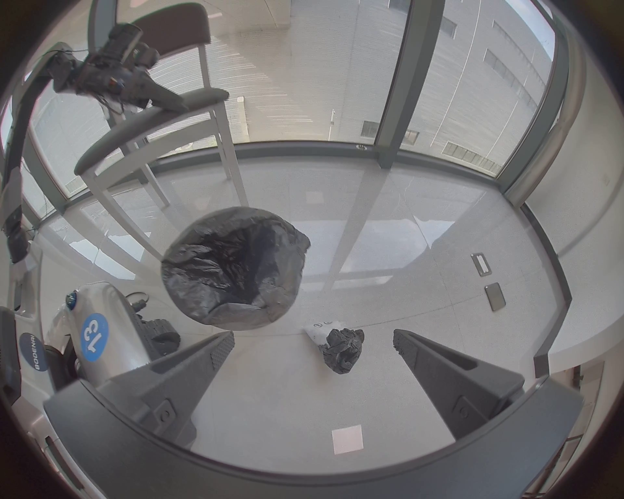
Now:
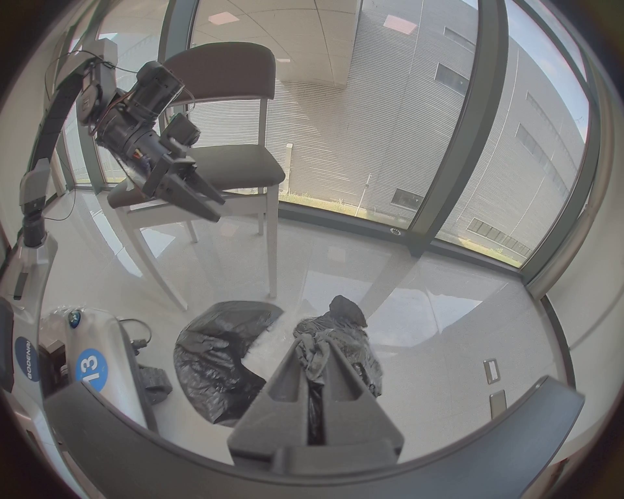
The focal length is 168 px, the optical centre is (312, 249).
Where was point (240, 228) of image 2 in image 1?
[208, 180]
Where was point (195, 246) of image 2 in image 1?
[168, 210]
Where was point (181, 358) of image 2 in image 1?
[168, 272]
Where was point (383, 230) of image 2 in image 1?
[350, 147]
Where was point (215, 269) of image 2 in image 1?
[192, 220]
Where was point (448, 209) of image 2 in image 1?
[408, 116]
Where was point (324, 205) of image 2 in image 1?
[285, 137]
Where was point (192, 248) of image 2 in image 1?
[165, 214]
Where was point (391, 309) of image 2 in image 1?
[369, 214]
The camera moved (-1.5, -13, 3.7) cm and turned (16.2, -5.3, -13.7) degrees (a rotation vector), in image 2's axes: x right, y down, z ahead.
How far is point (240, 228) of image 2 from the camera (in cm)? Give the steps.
Same point in image 1: (208, 180)
Lens distortion: too large to triangulate
Estimated depth ≈ 83.9 cm
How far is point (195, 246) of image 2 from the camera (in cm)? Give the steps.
Same point in image 1: (168, 210)
Lens distortion: too large to triangulate
Estimated depth ≈ 70.2 cm
